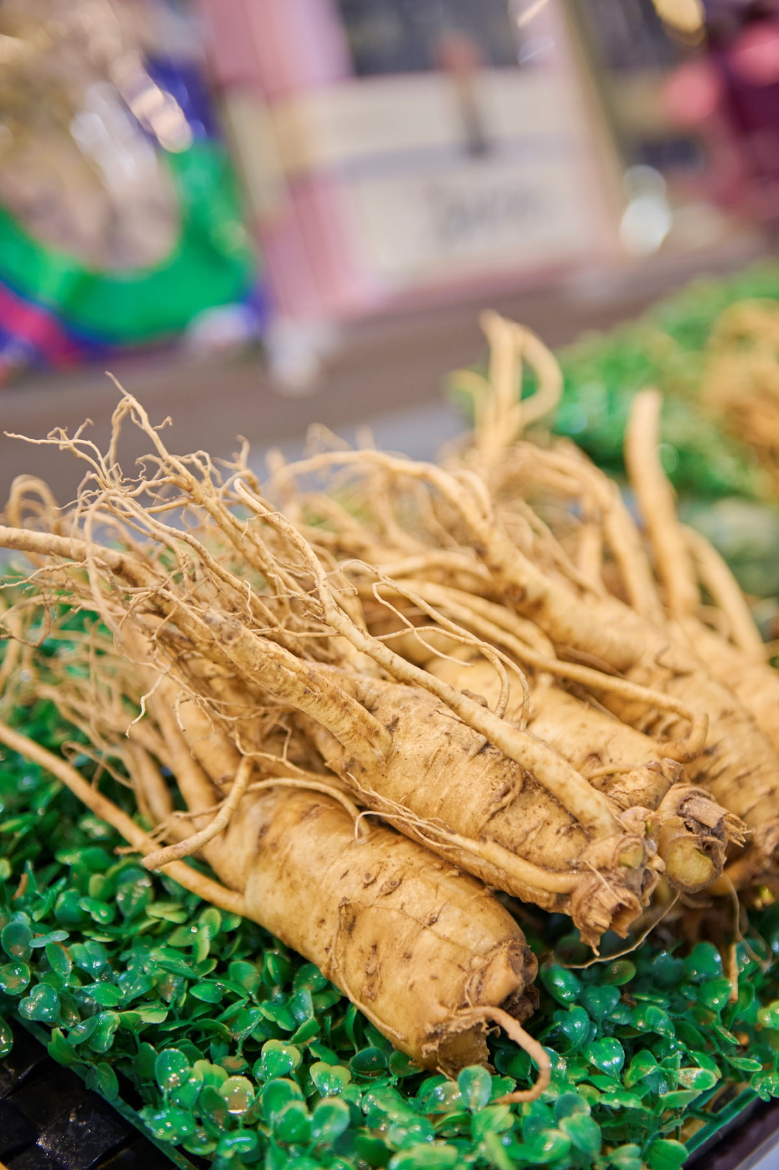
Depth of the large ginseng root at (593, 623) from the viewer (m)? -> 0.336 m
